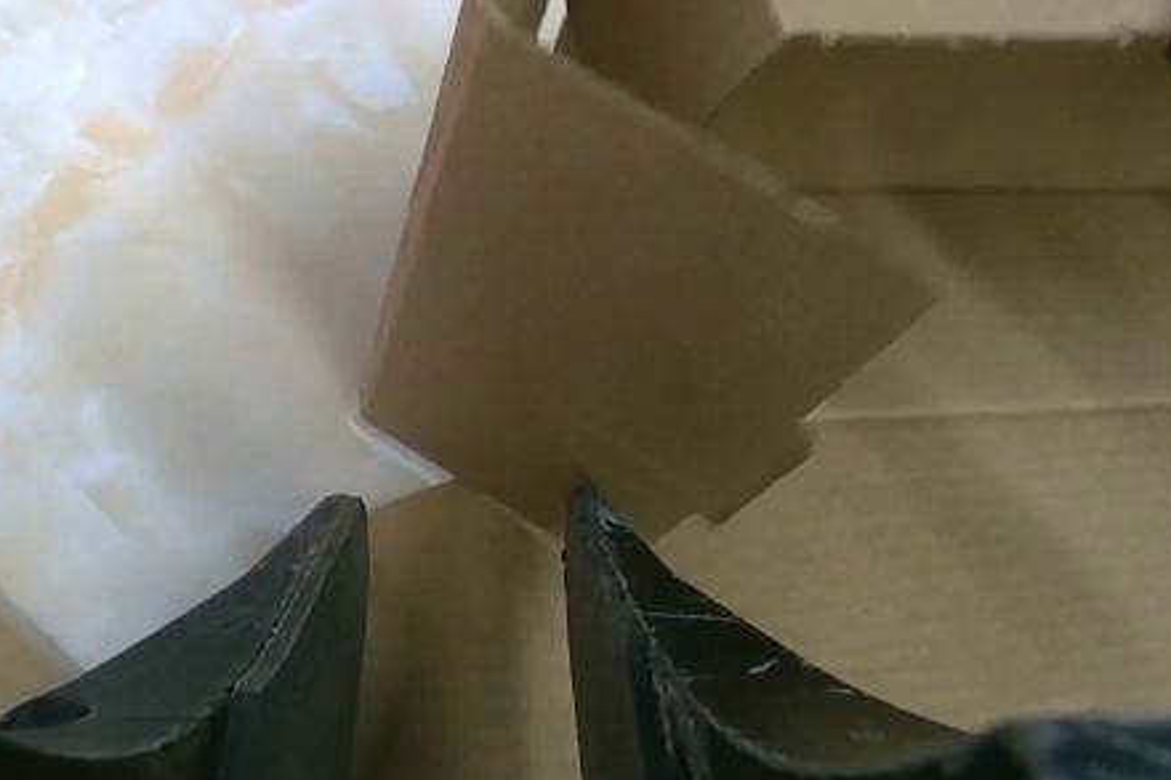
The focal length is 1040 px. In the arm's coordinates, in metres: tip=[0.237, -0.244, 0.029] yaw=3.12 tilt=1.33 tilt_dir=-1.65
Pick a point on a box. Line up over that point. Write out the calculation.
Box: at (847, 251)
Going straight down, the gripper lands at: (437, 553)
Offset right in the image ≈ 0.023 m
Offset up in the image ≈ 0.006 m
Image right, in the arm's axes = (cos(yaw), sin(yaw)) = (cos(3.12), sin(3.12)) = (-1.000, 0.022)
Image up, in the arm's axes = (-sin(yaw), cos(yaw)) = (-0.022, -1.000)
Move = offset right · image right + offset up · image up = 0.023 · (-1.000, 0.022) + 0.006 · (-0.022, -1.000) = (-0.023, -0.005) m
New position = tip + move = (0.237, -0.244) + (-0.023, -0.005) = (0.214, -0.249) m
Distance to move = √((-0.023)² + (-0.005)²) = 0.024 m
Lined up before the move (within 0.02 m)? 0.024 ≥ 0.02, so no
